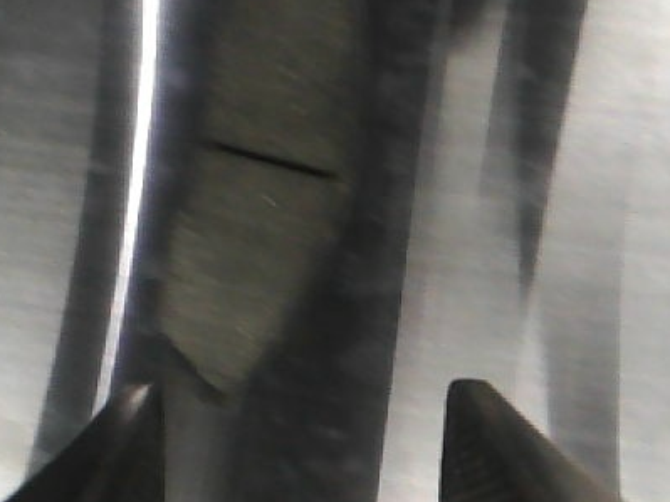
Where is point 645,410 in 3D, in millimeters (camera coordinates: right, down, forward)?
(72, 37, 198)

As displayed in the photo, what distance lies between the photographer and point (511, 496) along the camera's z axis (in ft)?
0.300

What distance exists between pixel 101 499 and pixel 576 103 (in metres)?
0.143

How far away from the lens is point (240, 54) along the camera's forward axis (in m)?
0.194

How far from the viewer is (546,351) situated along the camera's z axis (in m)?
0.198

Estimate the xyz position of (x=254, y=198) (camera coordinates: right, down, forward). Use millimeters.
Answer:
(-19, -13, 198)

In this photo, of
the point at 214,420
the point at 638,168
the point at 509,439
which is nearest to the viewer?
the point at 509,439

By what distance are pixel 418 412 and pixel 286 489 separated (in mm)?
39

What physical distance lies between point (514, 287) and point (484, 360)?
0.019 meters

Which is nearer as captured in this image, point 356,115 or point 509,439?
point 509,439

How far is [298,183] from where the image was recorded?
0.643 ft

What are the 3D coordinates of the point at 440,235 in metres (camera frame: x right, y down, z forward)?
(0.025, -0.004, 0.196)

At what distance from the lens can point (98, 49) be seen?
0.198 meters

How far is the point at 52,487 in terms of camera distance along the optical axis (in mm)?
84

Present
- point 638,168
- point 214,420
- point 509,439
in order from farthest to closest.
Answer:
point 214,420 → point 638,168 → point 509,439

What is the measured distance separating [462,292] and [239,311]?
0.054 meters

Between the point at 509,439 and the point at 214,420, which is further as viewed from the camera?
the point at 214,420

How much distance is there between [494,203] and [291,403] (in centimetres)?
6.9

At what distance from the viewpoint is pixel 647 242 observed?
19.1 cm

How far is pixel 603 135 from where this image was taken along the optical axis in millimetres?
189

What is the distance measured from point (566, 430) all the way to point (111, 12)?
0.147 m

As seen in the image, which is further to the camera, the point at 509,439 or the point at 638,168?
the point at 638,168

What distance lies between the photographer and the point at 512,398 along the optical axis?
0.658 ft
